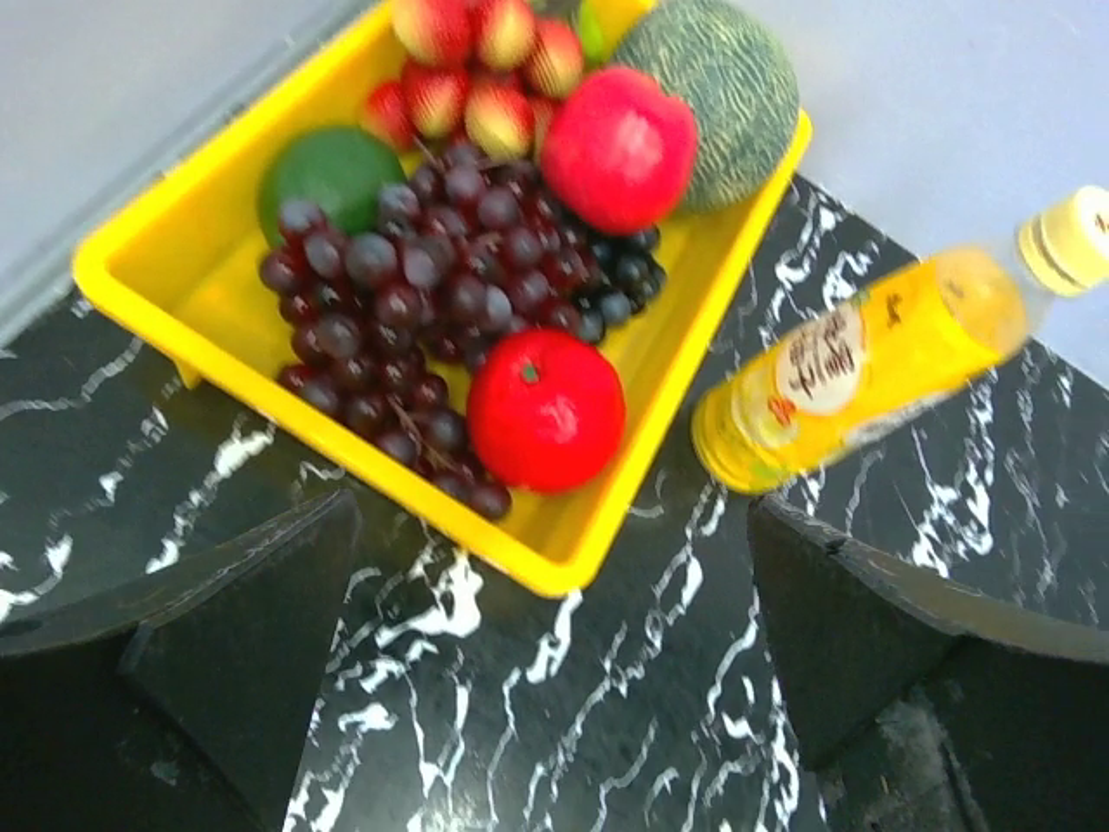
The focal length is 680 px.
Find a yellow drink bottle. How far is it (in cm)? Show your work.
Position in the image: (903, 345)
Endpoints: (878, 282), (945, 396)
Size in the image = sqrt((945 - 878)**2 + (396 - 282)**2) = 132 px
True size ~ 5.5 cm
Depth = focal length * true size / size in the image = 680 * 5.5 / 132 = 28.3 cm
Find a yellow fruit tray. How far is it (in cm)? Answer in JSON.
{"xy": [170, 267], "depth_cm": 30.4}
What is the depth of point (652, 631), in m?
0.353
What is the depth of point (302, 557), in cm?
11.8
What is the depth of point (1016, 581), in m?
0.449
